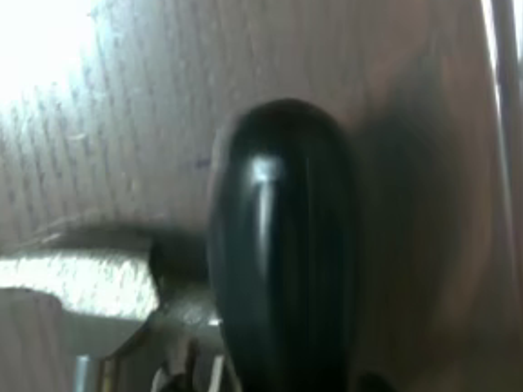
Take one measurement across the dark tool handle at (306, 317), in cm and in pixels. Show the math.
True size ~ 1.9 cm
Edge pixels: (222, 317), (353, 317)
Apparent size = 353 - 222 = 131 px
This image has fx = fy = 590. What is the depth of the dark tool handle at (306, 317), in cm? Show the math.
Distance = focal length * true size / apparent size = 590 * 1.9 / 131 = 8.6 cm
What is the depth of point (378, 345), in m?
0.121
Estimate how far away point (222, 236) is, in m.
0.083
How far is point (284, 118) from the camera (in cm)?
8.2
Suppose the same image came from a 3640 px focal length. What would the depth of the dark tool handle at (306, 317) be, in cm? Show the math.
Distance = focal length * true size / apparent size = 3640 * 1.9 / 131 = 52.8 cm
